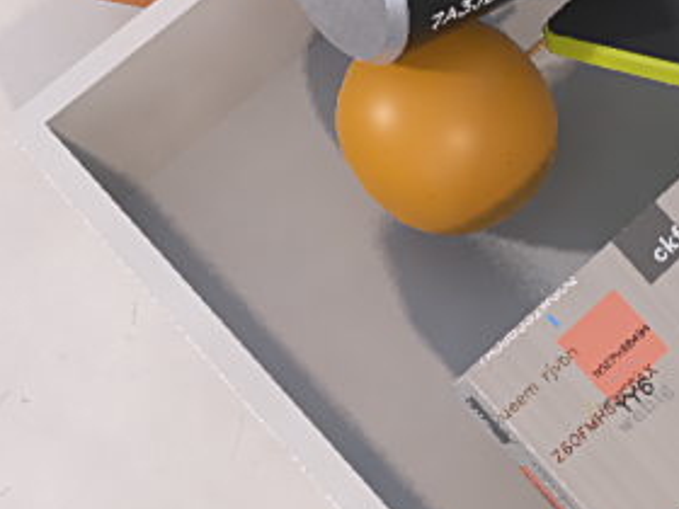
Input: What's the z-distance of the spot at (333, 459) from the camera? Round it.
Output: Depth: 50 cm.
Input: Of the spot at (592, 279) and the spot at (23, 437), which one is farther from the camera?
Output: Looks like the spot at (23, 437).
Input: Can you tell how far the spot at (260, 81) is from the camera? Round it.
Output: I'd say 63 cm.
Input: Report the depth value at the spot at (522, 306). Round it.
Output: I'd estimate 58 cm.
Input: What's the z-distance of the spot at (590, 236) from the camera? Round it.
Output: 58 cm or so.
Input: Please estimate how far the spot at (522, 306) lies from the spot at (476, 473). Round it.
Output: Best guess: 6 cm.
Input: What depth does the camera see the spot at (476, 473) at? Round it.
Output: Close to 56 cm.
